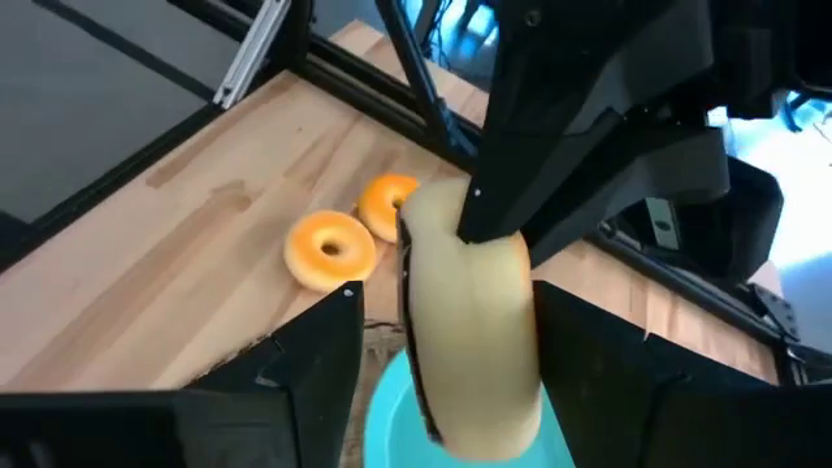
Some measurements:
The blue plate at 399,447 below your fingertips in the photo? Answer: Yes.
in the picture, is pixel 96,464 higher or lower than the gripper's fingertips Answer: Lower.
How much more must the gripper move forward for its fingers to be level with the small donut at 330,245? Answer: 27.8 centimeters.
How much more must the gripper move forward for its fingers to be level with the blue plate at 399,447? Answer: 15.4 centimeters.
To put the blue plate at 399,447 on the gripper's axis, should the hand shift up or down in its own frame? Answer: Down.
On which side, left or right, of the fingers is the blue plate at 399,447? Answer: Left.
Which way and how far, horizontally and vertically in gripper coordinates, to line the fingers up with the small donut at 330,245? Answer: 9.0 centimeters left; 10.0 centimeters down.
